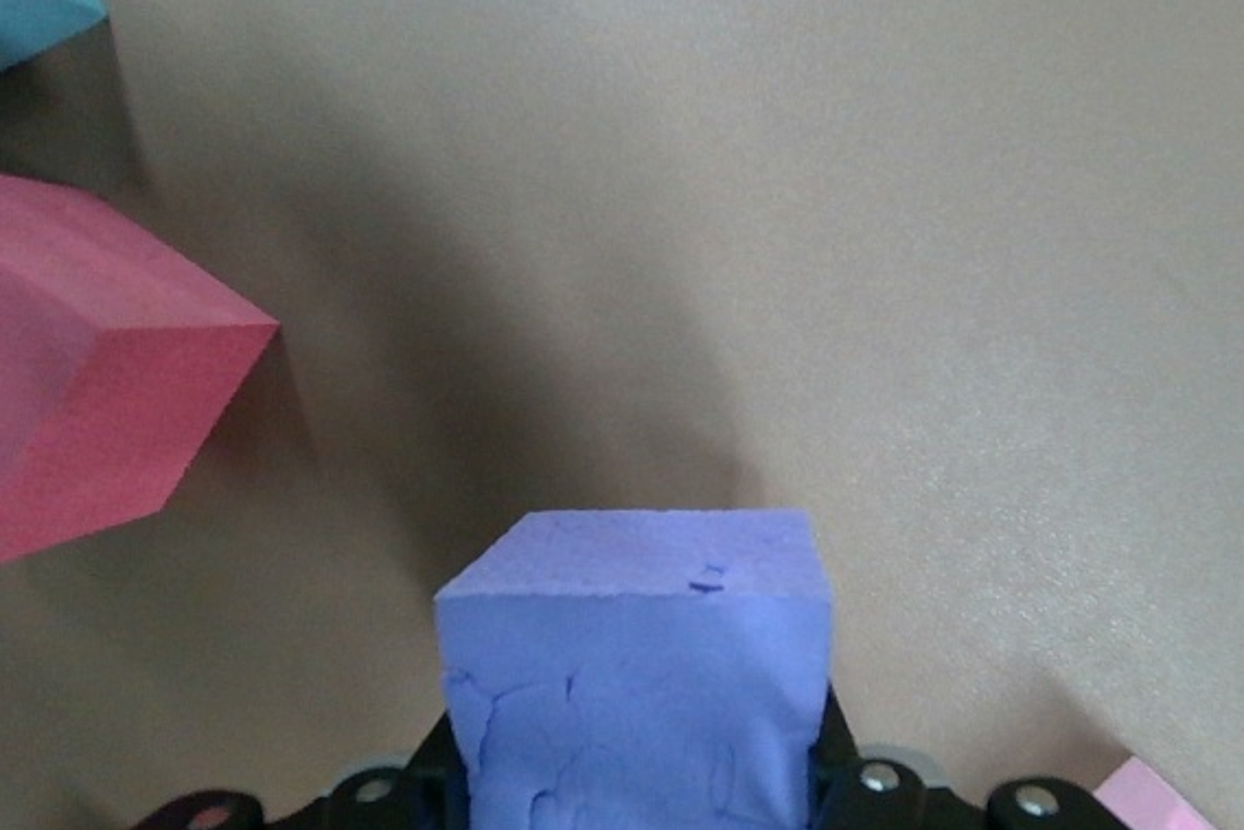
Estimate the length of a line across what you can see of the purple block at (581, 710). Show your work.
True span ≈ 5.3 cm
Edge pixels: (450, 710), (820, 710)
Apparent span = 820 - 450 = 370 px
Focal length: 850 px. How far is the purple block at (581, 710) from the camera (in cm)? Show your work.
Distance = focal length · true span / apparent span = 850 · 5.3 / 370 = 12.2 cm
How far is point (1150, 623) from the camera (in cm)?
20.6
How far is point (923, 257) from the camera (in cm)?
20.3
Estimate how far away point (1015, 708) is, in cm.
20.9
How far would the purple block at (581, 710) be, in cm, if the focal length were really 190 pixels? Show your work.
Distance = focal length · true span / apparent span = 190 · 5.3 / 370 = 2.7 cm
